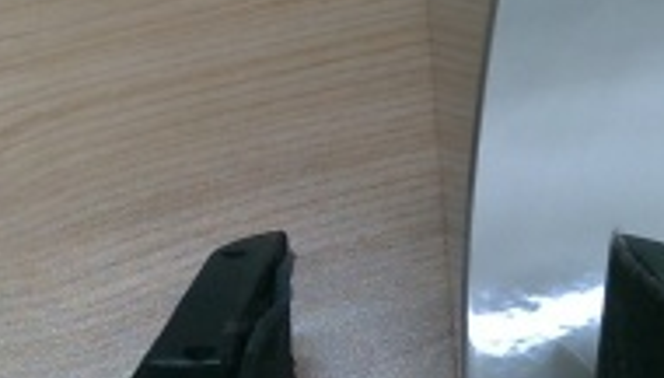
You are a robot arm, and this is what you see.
Out of the spot at pixel [602, 222] and the spot at pixel [267, 29], closest to the camera is the spot at pixel [602, 222].
Comparing how far the spot at pixel [218, 162] and the spot at pixel [655, 271] are from the camera, the farther is the spot at pixel [218, 162].
From where the picture was taken, the spot at pixel [536, 162] is about 5.1 inches away.
The actual distance between the spot at pixel [602, 222] and the spot at pixel [218, 162] is close to 2.6 inches.
Relative to the camera, the spot at pixel [1, 260] sits at a depth of 4.8 inches.
